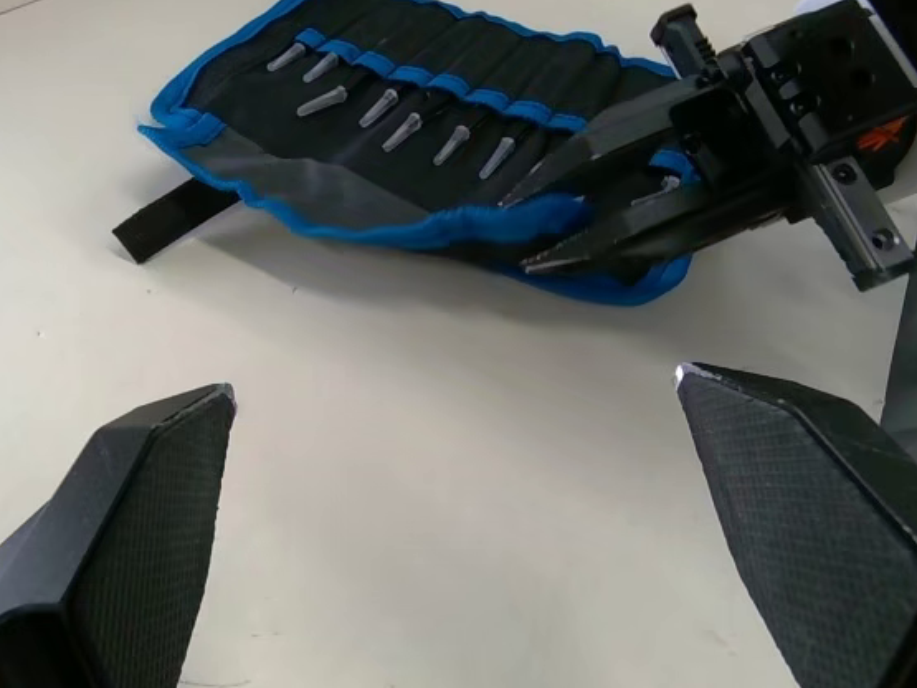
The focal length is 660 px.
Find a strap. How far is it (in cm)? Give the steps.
Location: (174, 215)
Opposite edges: (122, 248), (216, 189)
Apparent span = sqrt((216 - 122)^2 + (248 - 189)^2) = 111 px
Physical span: about 4.1 cm
Distance from the camera = focal length * physical span / apparent span = 660 * 4.1 / 111 = 24.4 cm
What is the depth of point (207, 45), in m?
0.32
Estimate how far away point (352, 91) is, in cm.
28.3
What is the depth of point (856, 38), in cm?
16.7
